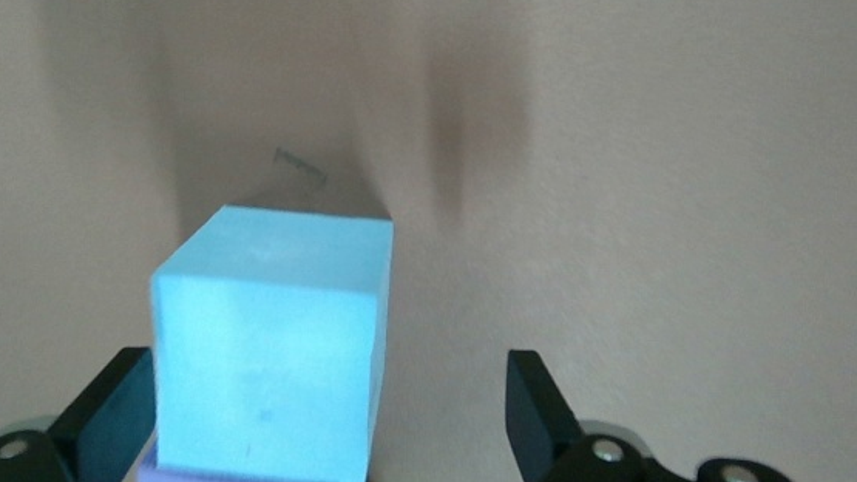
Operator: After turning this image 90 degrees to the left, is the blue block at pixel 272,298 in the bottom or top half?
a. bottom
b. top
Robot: a
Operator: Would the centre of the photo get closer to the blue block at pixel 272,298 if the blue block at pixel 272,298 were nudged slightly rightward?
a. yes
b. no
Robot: a
